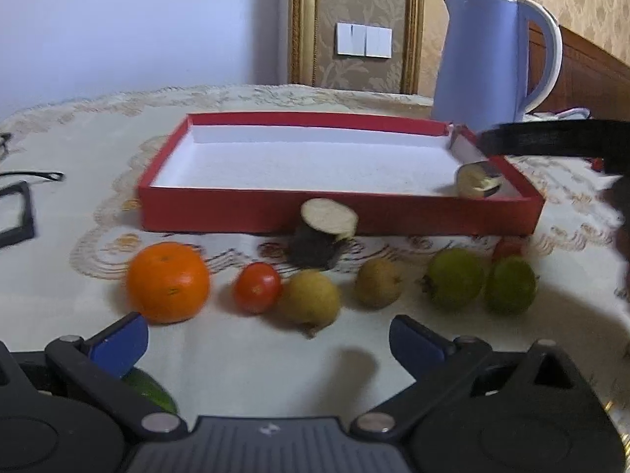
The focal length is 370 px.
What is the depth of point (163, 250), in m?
0.178
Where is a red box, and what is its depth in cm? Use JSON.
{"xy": [239, 153], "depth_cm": 36.5}
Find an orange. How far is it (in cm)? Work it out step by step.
Location: (168, 280)
Endpoints: (131, 300), (205, 265)
Span in the image = √((205 − 131)² + (300 − 265)²) = 82 px
Real span ≈ 4.0 cm
Distance from the camera = focal length × real span / span in the image = 370 × 4.0 / 82 = 18.0 cm
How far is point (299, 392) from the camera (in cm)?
14.3
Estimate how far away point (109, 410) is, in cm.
6.2
